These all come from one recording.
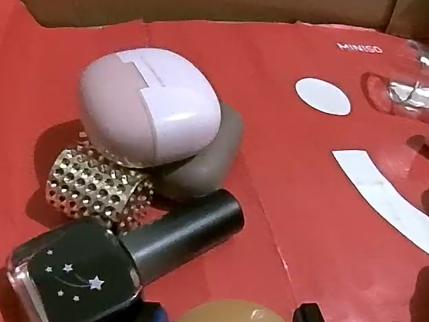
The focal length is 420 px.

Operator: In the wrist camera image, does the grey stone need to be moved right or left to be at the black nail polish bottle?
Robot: left
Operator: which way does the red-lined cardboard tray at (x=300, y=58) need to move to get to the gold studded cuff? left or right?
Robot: left
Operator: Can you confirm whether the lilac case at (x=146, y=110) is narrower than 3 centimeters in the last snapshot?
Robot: no
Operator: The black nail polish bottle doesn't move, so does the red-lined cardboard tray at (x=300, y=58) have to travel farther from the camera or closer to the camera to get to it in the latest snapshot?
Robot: closer
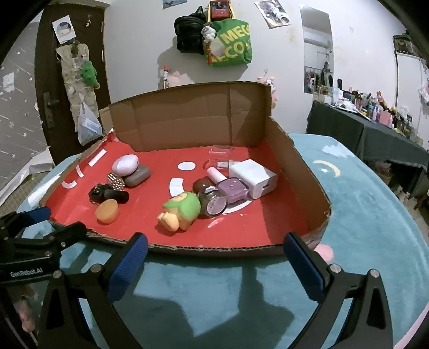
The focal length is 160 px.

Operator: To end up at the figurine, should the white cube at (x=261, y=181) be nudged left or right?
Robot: left
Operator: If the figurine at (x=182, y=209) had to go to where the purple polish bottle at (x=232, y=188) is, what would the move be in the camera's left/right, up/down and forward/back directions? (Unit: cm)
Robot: right 5.5 centimeters; up 2.0 centimeters; forward 4.3 centimeters
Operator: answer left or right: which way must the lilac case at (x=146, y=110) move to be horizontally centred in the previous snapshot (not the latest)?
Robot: right
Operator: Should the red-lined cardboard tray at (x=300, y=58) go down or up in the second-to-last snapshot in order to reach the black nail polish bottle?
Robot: down
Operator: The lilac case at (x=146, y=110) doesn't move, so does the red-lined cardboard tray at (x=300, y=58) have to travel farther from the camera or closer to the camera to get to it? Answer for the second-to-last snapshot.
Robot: closer
